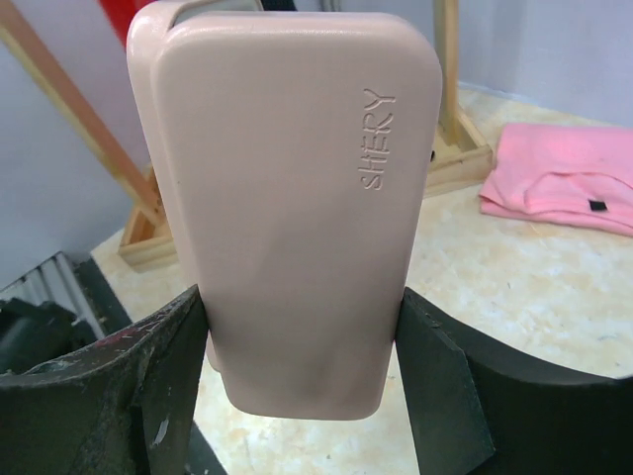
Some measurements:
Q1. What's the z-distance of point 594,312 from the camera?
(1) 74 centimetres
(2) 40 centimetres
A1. 2

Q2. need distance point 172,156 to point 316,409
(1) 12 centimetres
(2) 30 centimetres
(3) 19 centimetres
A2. 1

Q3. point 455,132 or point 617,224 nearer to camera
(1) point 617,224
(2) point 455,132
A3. 1

